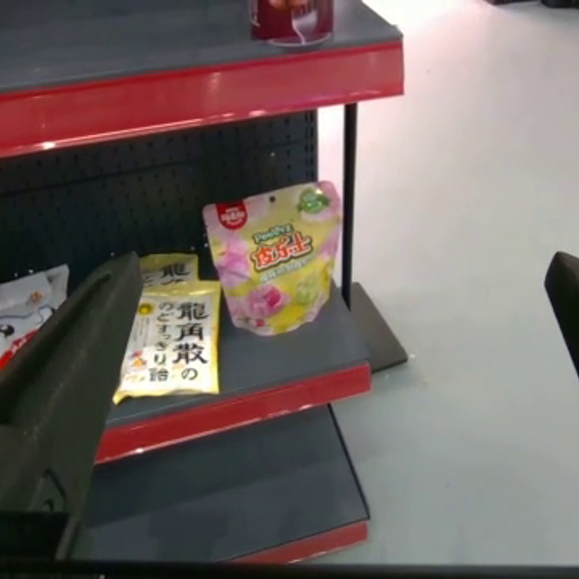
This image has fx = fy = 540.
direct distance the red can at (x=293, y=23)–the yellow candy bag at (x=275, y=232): 0.301 m
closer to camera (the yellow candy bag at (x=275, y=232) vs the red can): the red can
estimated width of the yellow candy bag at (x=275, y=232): 0.159 m
